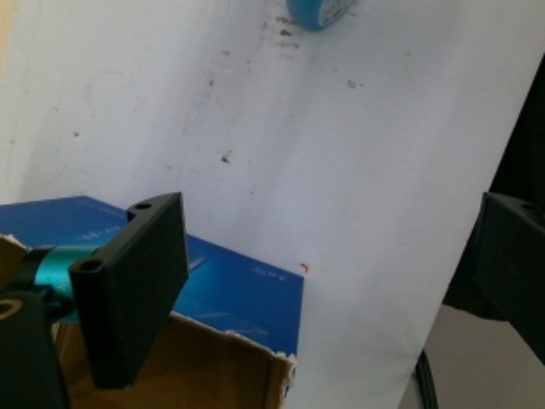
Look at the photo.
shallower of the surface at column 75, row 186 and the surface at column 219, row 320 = surface at column 219, row 320
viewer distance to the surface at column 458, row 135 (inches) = 14
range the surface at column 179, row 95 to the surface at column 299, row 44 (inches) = 5
